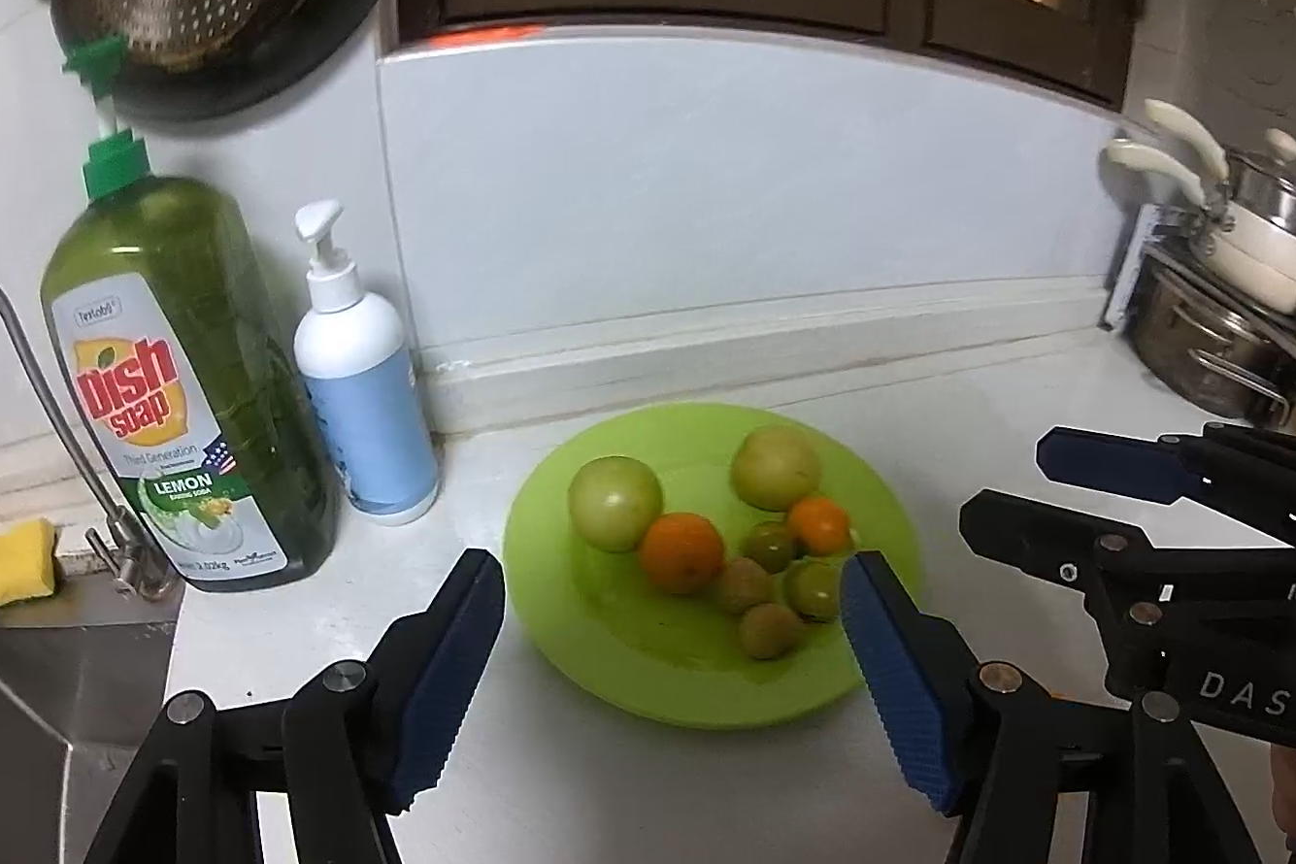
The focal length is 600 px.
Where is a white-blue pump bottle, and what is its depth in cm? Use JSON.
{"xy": [351, 348], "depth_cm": 25.6}
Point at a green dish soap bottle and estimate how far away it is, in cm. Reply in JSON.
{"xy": [184, 387], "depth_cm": 19.6}
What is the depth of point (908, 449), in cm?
40.2
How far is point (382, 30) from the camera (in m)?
0.255
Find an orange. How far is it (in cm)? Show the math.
Location: (681, 553)
Endpoints: (652, 582), (711, 523)
Size in the image = sqrt((711 - 652)^2 + (582 - 523)^2) = 83 px
Actual size ≈ 4.0 cm
Distance from the camera = focal length * actual size / size in the image = 600 * 4.0 / 83 = 28.9 cm
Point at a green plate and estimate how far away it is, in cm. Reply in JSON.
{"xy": [665, 659], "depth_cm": 25.8}
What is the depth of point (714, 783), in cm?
21.8
